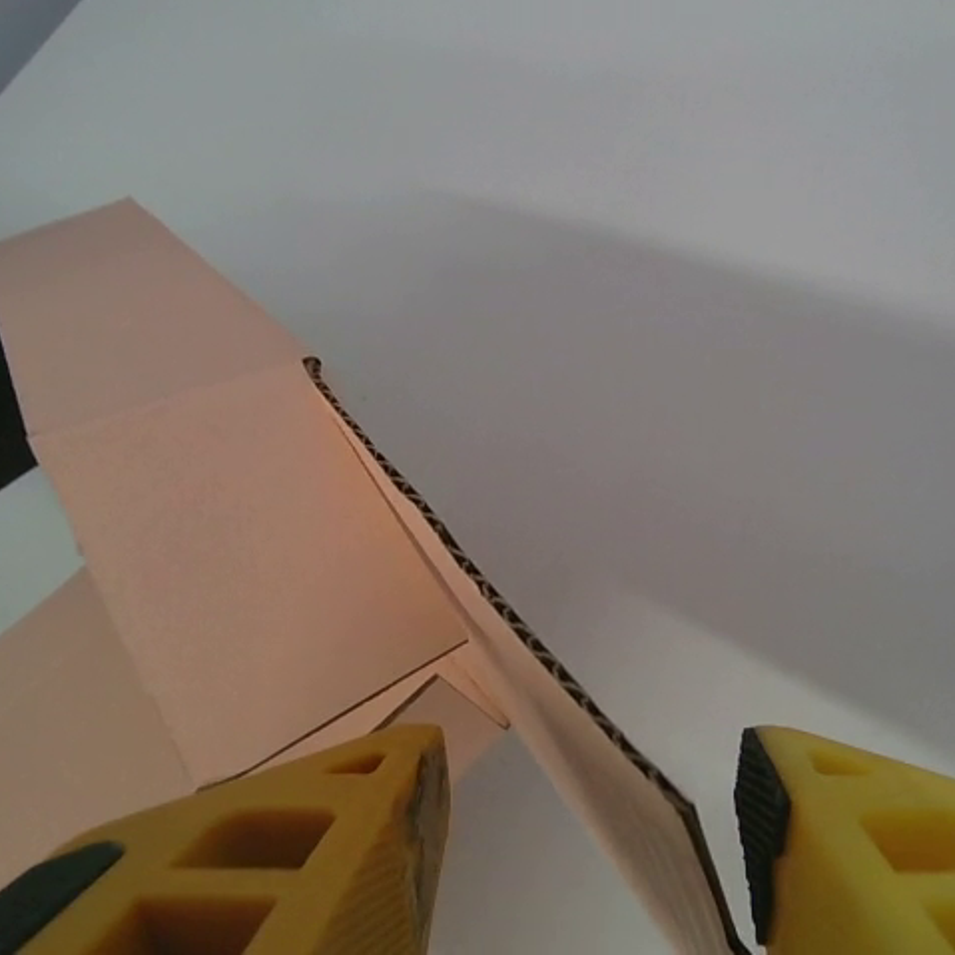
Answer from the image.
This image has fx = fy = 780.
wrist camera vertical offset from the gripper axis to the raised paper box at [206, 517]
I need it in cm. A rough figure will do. up 1 cm
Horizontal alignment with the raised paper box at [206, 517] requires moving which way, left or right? left
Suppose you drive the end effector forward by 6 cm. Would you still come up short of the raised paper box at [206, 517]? no
